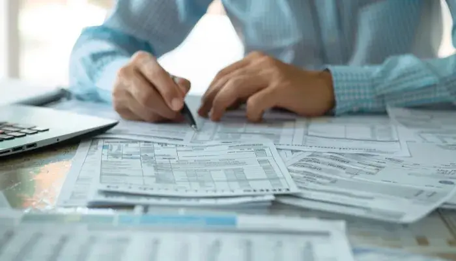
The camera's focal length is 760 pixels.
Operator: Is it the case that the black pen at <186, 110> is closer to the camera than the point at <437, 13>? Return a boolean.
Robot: true
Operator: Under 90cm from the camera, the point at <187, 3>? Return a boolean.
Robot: false
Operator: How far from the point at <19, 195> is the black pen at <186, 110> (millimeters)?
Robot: I'd say 312mm.
